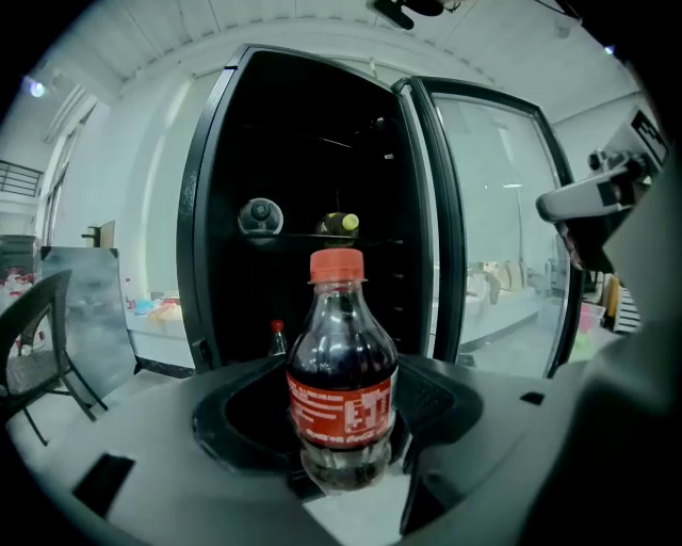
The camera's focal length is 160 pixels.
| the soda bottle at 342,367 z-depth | 6 centimeters |
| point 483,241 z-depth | 118 centimeters |
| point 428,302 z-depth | 28 centimeters |
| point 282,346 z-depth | 37 centimeters |
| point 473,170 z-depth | 111 centimeters |
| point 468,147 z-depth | 109 centimeters |
